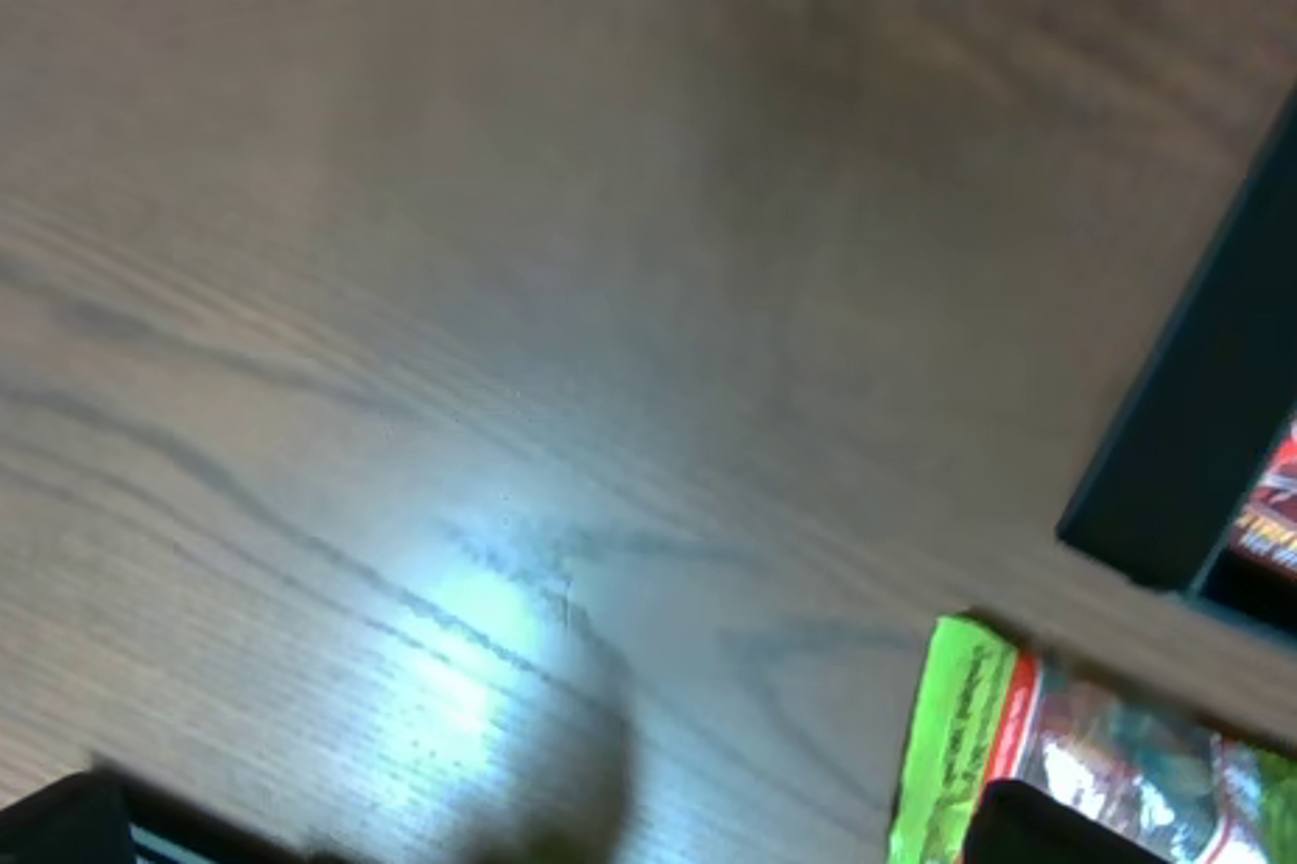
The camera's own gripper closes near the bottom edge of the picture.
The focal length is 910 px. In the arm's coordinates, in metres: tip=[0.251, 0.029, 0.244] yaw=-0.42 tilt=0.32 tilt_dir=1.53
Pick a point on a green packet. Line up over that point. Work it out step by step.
Green packet: at (1273, 829)
Spot straight below the gripper: (618, 489)
Offset right in the image ≈ 0.223 m
Offset up in the image ≈ -0.105 m
Image right, in the arm's axes = (cos(yaw), sin(yaw)) = (cos(-0.42), sin(-0.42)) = (0.913, -0.408)
Image up, in the arm's axes = (-sin(yaw), cos(yaw)) = (0.408, 0.913)
Move = offset right · image right + offset up · image up = 0.223 · (0.913, -0.408) + (-0.105) · (0.408, 0.913) = (0.161, -0.187) m
Target = tip + move = (0.251, 0.029) + (0.161, -0.187) = (0.412, -0.158) m
Distance to move = √(0.161² + (-0.187)²) = 0.247 m
Already lined up (within 0.02 m)? 0.247 ≥ 0.02, so no
